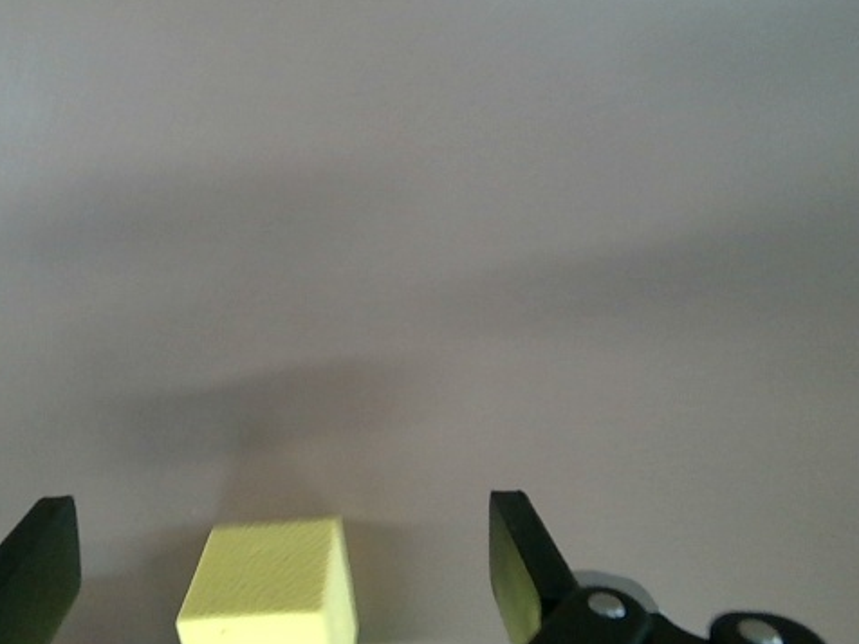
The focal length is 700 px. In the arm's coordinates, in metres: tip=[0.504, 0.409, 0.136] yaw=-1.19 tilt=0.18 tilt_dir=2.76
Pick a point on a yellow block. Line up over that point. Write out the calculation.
Yellow block: at (269, 623)
Spot straight below the gripper: (342, 315)
Offset right in the picture ~ -0.024 m
Offset up in the picture ~ -0.110 m
Picture right, in the arm's axes = (cos(yaw), sin(yaw)) = (cos(-1.19), sin(-1.19)) = (0.372, -0.928)
Picture up, in the arm's axes = (-sin(yaw), cos(yaw)) = (0.928, 0.372)
Move = offset right * picture right + offset up * picture up = -0.024 * (0.372, -0.928) + (-0.110) * (0.928, 0.372) = (-0.111, -0.019) m
New position = tip + move = (0.504, 0.409) + (-0.111, -0.019) = (0.393, 0.390) m
Distance to move = sqrt((-0.111)**2 + (-0.019)**2) = 0.113 m
Already lined up (within 0.02 m)? 0.113 >= 0.02, so no
